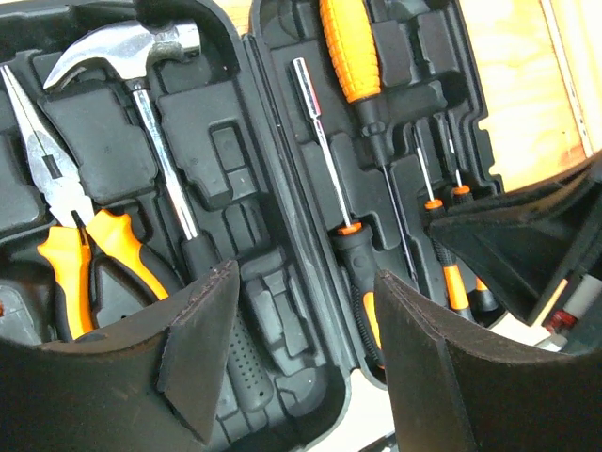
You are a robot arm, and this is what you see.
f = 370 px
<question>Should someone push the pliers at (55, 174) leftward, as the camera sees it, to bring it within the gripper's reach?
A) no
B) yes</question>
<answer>A</answer>
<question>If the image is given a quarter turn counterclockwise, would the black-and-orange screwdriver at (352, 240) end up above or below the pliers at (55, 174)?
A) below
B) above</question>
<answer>B</answer>
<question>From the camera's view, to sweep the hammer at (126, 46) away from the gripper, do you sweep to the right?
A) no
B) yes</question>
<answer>A</answer>
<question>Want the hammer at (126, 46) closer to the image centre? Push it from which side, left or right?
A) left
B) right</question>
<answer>A</answer>
